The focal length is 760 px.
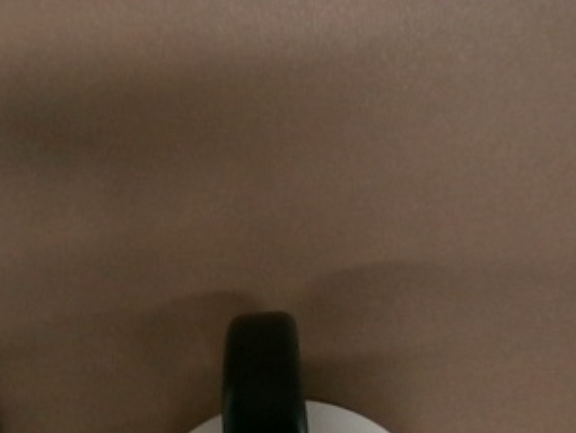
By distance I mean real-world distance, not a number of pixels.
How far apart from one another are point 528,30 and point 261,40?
2.61 inches

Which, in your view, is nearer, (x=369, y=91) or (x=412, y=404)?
(x=369, y=91)

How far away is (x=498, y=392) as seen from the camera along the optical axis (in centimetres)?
21.2

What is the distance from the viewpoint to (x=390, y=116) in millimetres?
193

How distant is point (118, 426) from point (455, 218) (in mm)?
108

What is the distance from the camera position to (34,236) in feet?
0.65

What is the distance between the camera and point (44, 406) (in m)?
0.21

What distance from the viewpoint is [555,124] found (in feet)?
0.64

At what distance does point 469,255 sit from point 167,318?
8.2 centimetres

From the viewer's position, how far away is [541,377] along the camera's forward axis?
211mm

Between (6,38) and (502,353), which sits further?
(502,353)

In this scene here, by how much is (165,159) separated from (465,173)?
0.08m

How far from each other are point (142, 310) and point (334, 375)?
5.5 centimetres

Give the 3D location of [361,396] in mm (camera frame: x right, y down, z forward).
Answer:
(20, 49, 211)

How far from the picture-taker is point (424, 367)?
0.21 m

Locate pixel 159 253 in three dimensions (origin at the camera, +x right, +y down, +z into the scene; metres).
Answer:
(-0.034, 0.010, 0.199)

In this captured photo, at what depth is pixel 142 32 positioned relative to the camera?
0.19 m

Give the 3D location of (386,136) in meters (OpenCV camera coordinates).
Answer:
(0.025, -0.021, 0.194)

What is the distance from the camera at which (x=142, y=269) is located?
20.0 centimetres

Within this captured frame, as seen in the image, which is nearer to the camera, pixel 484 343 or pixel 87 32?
pixel 87 32

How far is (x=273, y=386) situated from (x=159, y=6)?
0.10 m
